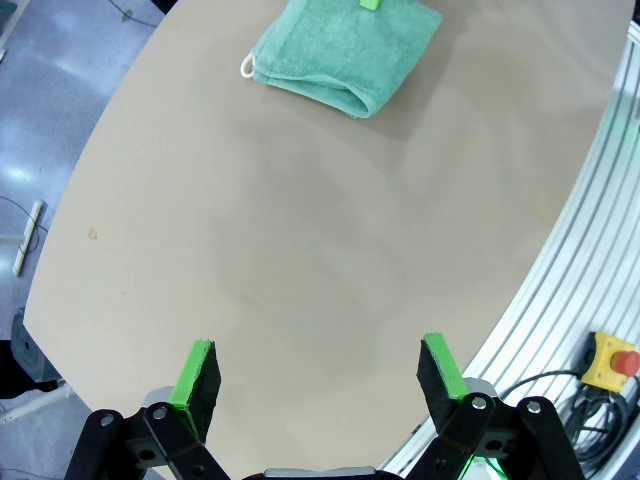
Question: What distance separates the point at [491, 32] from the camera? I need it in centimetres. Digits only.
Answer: 36

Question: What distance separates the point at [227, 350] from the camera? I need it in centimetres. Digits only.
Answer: 41

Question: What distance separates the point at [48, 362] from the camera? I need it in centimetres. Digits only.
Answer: 109

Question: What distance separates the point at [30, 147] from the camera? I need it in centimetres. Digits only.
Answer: 161

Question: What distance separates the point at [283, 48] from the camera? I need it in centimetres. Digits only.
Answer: 40

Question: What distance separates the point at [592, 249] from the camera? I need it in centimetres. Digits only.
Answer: 45

